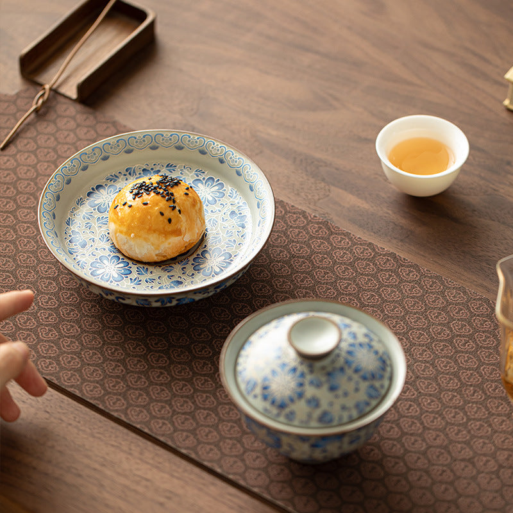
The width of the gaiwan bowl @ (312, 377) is 9.2 cm.
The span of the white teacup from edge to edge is 6.1 cm.
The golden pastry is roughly 5.7 cm across.
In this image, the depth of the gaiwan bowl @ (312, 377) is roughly 50.0 cm.
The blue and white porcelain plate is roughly 14.8 cm across.
